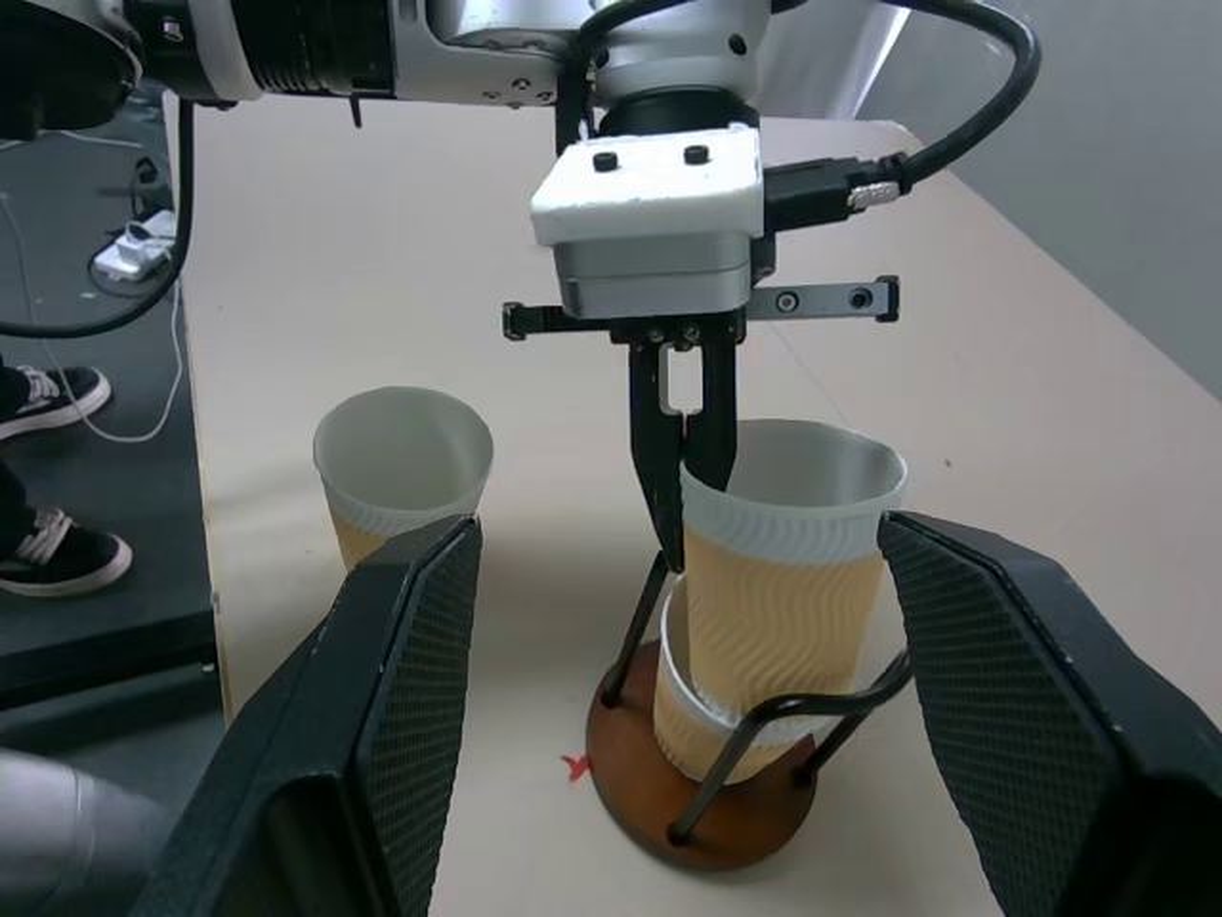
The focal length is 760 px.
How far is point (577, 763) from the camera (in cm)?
32.8
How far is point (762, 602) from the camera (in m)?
0.23
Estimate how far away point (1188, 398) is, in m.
0.66
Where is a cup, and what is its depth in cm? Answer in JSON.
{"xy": [783, 554], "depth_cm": 21.3}
